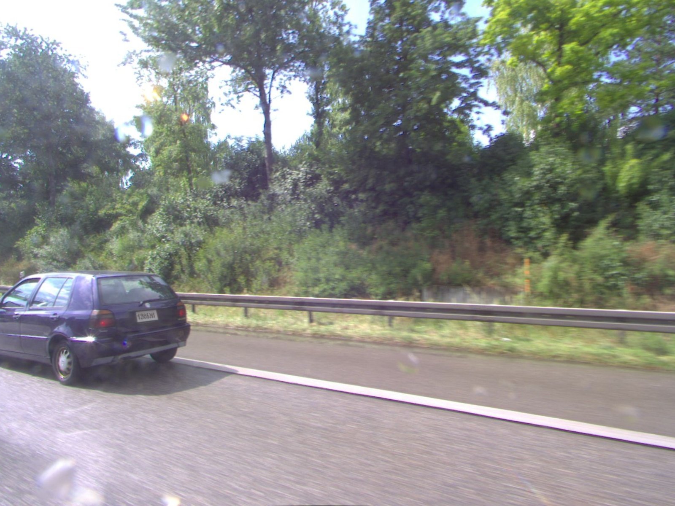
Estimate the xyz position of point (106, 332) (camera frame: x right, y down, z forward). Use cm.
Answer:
(-278, 91, 485)

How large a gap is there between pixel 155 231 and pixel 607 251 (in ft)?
58.8

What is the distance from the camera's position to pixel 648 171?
1101cm

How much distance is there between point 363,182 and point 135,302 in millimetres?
11961

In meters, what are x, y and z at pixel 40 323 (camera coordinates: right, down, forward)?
(-3.98, 0.91, 5.38)

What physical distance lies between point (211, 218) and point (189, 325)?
13357 millimetres

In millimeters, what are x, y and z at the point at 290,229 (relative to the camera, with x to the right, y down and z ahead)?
(-1871, -884, 16150)

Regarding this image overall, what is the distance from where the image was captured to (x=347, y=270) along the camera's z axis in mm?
12881

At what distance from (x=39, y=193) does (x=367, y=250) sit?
91.4 ft

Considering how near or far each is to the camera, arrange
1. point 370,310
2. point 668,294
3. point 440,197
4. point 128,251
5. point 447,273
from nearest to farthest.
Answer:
point 370,310 → point 668,294 → point 447,273 → point 440,197 → point 128,251

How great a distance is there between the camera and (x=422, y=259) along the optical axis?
1217 cm

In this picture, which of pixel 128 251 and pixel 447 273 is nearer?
pixel 447 273

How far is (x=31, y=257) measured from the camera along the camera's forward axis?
2495 cm

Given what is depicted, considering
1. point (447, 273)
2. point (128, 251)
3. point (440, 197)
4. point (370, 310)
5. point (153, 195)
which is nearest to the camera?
point (370, 310)

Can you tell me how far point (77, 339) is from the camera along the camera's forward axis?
4.84 metres

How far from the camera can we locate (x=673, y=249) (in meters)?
9.50

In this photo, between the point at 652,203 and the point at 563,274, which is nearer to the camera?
the point at 563,274

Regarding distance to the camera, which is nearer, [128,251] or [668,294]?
[668,294]

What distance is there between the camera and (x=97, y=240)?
837 inches

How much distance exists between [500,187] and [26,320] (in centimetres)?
1196

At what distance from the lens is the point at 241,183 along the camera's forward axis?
19.5 m

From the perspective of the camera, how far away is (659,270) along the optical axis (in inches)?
366

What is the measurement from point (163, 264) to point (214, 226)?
2917 millimetres
